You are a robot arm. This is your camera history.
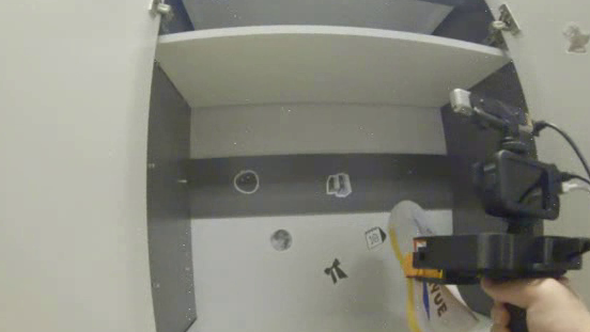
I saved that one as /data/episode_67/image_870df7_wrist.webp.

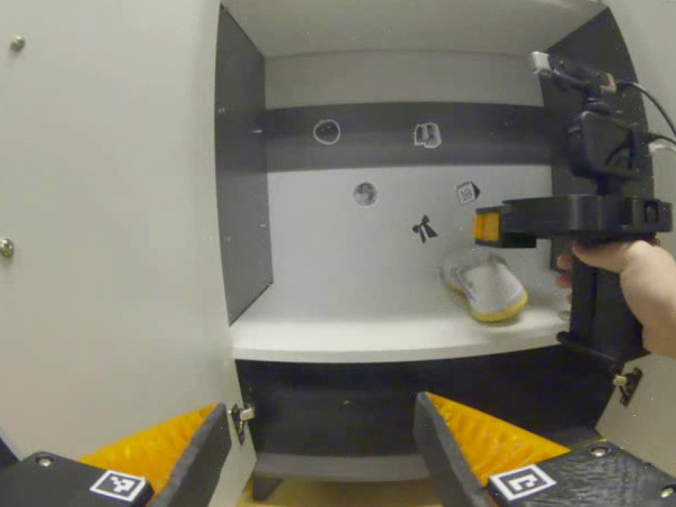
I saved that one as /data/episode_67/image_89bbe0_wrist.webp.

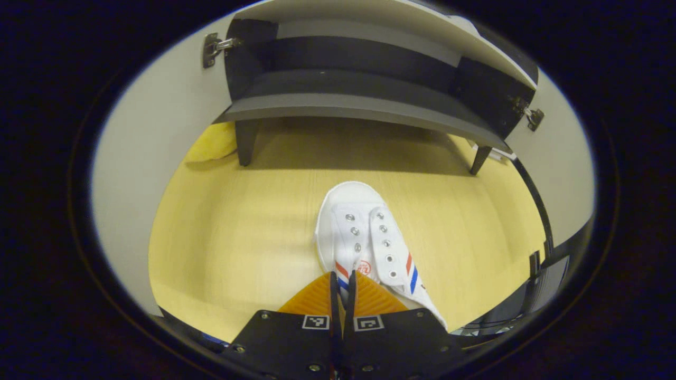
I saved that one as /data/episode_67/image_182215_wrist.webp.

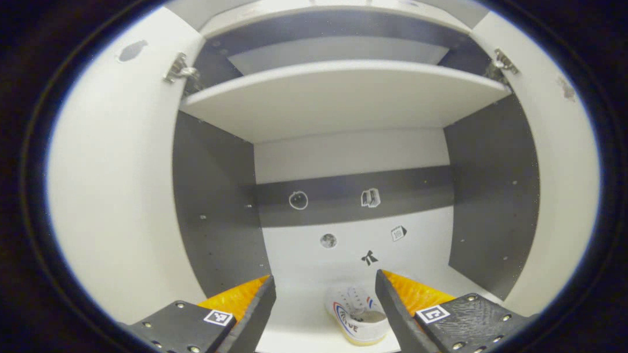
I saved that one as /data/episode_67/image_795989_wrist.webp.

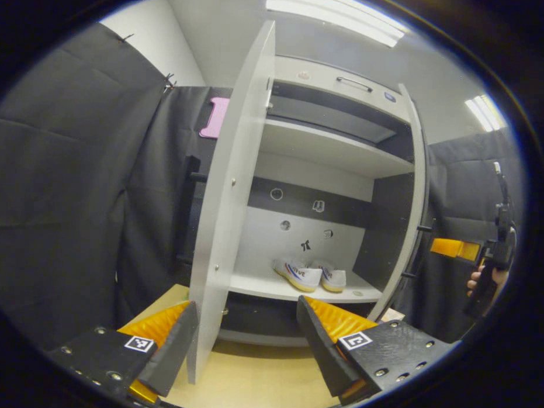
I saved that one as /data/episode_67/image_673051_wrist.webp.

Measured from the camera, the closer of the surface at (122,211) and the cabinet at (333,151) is the cabinet at (333,151).
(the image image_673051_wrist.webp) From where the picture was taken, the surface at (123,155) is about seventy-three centimetres away.
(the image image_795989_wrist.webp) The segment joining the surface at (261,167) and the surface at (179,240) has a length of thirty-one centimetres.
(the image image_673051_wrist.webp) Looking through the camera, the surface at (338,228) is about seventy-five centimetres away.
